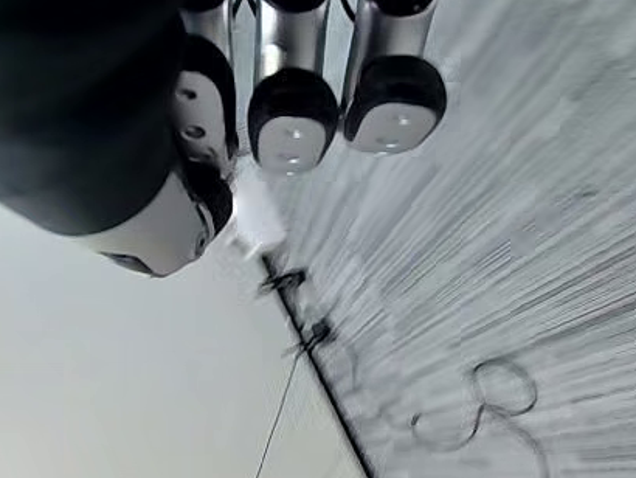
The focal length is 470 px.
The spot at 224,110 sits 12cm from the camera.
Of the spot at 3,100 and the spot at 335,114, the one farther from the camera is the spot at 335,114.
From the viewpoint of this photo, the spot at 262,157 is 13cm away.
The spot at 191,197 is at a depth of 12cm.
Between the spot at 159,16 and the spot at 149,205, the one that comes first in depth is the spot at 159,16.
